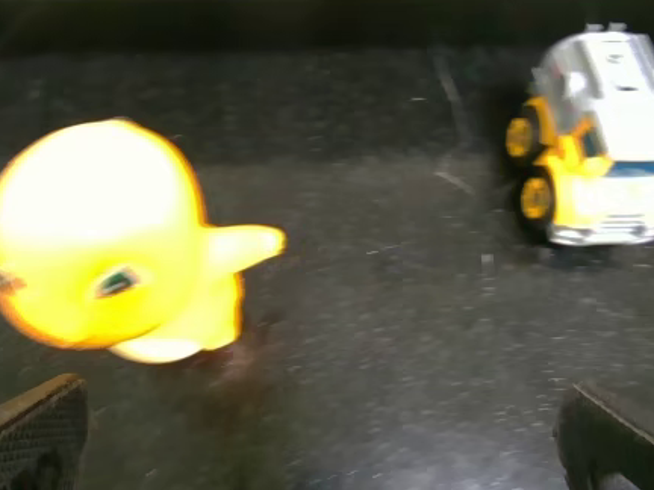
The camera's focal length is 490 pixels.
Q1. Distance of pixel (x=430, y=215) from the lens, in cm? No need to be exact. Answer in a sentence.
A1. Pixel (x=430, y=215) lies at roughly 29 centimeters from the camera.

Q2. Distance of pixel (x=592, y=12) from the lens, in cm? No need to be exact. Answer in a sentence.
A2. Pixel (x=592, y=12) lies at roughly 38 centimeters from the camera.

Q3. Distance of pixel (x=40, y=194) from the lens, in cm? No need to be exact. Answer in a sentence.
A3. Pixel (x=40, y=194) lies at roughly 13 centimeters from the camera.

